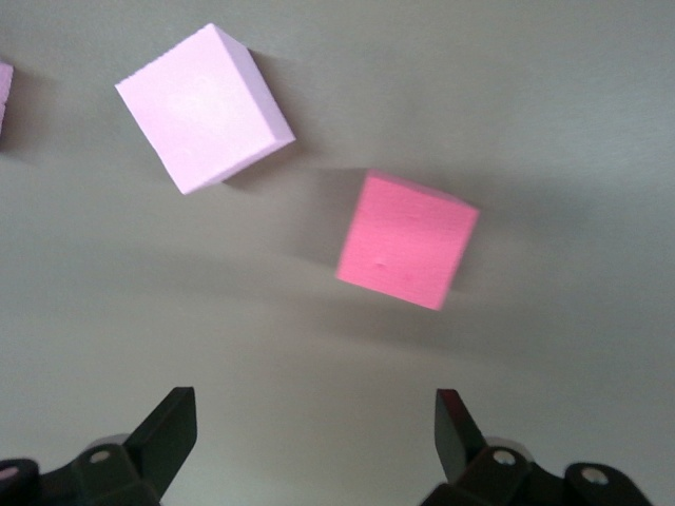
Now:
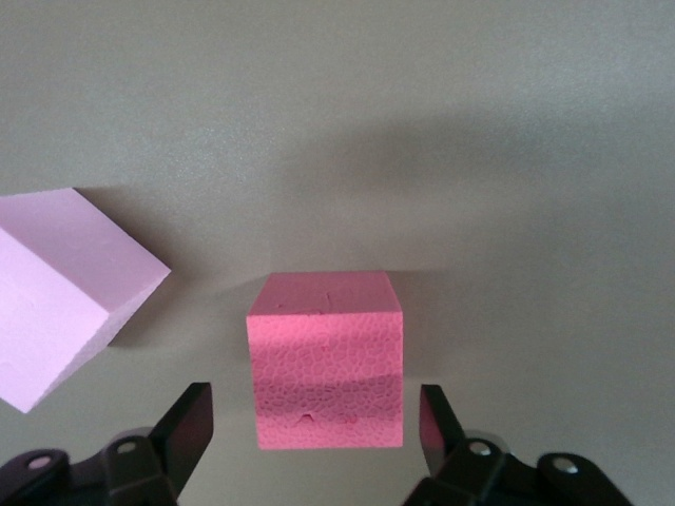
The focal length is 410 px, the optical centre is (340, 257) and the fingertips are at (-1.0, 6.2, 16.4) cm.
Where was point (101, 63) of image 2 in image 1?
out of view
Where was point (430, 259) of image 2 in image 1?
[491, 199]
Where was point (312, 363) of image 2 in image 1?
[401, 226]
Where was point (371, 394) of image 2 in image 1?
[432, 264]
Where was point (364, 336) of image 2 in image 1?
[446, 219]
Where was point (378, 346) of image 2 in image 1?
[453, 229]
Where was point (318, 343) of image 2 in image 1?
[411, 213]
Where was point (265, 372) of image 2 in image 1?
[364, 221]
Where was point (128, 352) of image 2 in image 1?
[235, 192]
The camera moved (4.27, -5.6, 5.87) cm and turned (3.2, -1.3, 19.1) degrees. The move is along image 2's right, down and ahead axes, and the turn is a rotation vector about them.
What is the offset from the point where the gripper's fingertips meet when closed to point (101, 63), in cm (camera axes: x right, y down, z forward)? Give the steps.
In image 1: out of view, so can't triangulate
Depth by eye ≈ 18.8 cm
Right of the camera ≈ -11.1 cm
Down from the camera ≈ -9.0 cm
From the fingertips = (right, down, depth) − fingertips = (-11.1, -9.0, 18.8) − (-1.0, 6.2, 16.4) = (-10.1, -15.2, 2.4) cm
Is that point where the fingertips would close? no
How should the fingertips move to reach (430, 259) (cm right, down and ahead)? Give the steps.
In image 1: (491, 199)
Lens distortion: small
Without the rotation = (491, 199) rotated by (-3.2, 1.3, -19.1) degrees = (476, 174)
Shift in y = 174 − 259 = -85 px
Pixels from centre = 174 − 257 = -83 px
Depth = (focal length × move down − pixels from centre × move ahead) / shift = (410 × (-5.6) − (-83) × 5.87) / (-85) = (-2296 − (-487.21)) / (-85) = -1808.79 / (-85) = 21.3 cm
Right of the camera = (x − centre x) × depth / focal length = (430 − 340) × 21.3 / 410 = 4.7 cm
Down from the camera = (y − centre y) × depth / focal length = (259 − 257) × 21.3 / 410 = 0.1 cm
From the fingertips = (right, down, depth) − fingertips = (4.7, 0.1, 21.3) − (-1.0, 6.2, 16.4) = (5.7, -6.1, 4.9) cm
Is that point where the fingertips would close? no
